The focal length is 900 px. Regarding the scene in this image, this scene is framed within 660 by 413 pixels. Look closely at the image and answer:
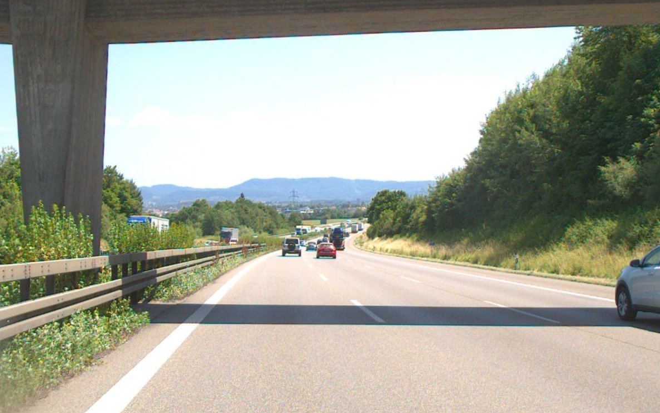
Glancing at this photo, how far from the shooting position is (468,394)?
928cm

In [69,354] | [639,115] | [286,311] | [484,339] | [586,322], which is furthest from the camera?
[639,115]

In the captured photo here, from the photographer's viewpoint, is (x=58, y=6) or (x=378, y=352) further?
(x=58, y=6)

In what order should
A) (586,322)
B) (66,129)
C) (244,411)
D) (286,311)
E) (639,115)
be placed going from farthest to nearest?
(639,115)
(286,311)
(586,322)
(66,129)
(244,411)

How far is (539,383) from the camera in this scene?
10.1 m

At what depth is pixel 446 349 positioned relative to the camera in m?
13.2

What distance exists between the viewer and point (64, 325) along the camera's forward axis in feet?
38.5

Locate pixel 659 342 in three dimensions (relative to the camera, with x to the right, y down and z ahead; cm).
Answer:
(527, 209, 1461)

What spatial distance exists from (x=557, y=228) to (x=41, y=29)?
49011 mm

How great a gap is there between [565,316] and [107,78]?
1124 centimetres

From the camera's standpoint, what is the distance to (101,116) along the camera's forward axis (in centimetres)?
1955

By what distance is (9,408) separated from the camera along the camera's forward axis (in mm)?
7626

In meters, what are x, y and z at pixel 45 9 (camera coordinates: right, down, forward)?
(-5.42, -3.58, 17.07)

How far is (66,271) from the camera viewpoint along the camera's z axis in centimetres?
1267

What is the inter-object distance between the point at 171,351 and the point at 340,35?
32.9 feet

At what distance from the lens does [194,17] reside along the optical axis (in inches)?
709

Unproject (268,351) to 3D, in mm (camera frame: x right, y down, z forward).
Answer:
(-862, 1947, 12614)

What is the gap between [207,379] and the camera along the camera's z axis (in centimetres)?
984

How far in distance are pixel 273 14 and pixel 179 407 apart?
1148cm

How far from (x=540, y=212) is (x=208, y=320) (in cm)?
5680

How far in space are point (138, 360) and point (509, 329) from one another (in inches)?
306

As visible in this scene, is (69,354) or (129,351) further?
(129,351)

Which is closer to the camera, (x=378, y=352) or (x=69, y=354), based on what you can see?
(x=69, y=354)
